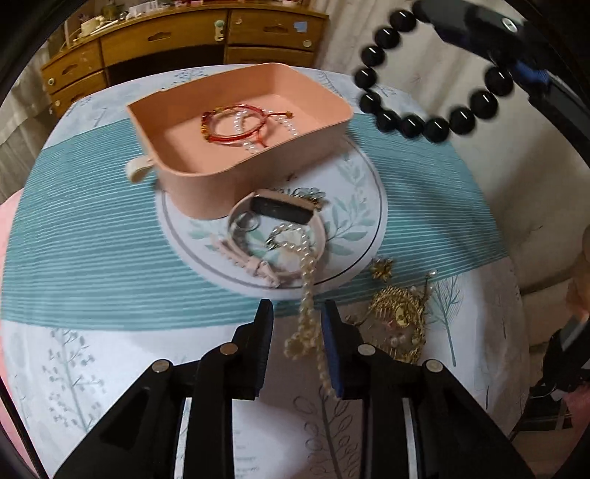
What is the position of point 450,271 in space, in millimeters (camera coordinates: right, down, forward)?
(156, 21, 187)

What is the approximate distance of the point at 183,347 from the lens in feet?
0.391

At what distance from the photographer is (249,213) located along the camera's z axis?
16.4 cm

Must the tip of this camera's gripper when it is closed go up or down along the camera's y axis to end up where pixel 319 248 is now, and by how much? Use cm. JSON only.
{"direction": "up", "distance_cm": 3.6}

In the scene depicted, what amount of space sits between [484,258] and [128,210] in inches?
14.87

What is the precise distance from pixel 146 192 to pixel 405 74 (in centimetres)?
58.7

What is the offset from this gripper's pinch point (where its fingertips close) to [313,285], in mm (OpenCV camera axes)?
(14, -11, 23)

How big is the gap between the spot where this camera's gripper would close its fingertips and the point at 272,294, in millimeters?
21

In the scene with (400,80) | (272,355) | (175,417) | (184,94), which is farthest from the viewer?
(400,80)

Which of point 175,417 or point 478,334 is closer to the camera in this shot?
point 175,417

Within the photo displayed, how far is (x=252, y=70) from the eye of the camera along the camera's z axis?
186 millimetres

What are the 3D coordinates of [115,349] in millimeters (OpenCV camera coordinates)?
(-119, 67, 105)

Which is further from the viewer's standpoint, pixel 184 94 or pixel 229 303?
pixel 184 94

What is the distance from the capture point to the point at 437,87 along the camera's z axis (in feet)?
1.022

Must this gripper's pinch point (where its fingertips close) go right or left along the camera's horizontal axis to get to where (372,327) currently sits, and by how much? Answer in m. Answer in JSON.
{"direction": "right", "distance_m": 0.056}

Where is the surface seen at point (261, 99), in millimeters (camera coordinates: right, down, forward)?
(-38, -178, 225)

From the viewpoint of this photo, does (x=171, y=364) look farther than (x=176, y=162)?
No

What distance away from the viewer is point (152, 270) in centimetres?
13.3

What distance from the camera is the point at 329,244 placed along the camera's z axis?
0.168m

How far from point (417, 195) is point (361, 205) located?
0.083m

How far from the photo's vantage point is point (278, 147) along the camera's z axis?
0.137 m

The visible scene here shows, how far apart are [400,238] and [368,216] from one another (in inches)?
1.39

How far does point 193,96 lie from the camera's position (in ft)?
0.551

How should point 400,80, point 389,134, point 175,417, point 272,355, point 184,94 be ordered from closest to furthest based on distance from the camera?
point 175,417
point 272,355
point 184,94
point 389,134
point 400,80

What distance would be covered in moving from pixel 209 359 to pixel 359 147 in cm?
23.9

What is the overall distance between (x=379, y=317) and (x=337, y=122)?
15.4 cm

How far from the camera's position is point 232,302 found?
0.137 m
